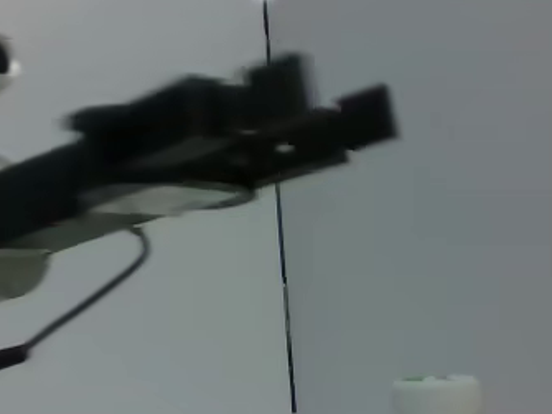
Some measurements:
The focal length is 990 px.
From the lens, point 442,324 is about 78 cm away.
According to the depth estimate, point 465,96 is 76 cm from the camera.
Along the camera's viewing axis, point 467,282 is 75 cm out.
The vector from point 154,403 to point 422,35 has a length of 39 cm.
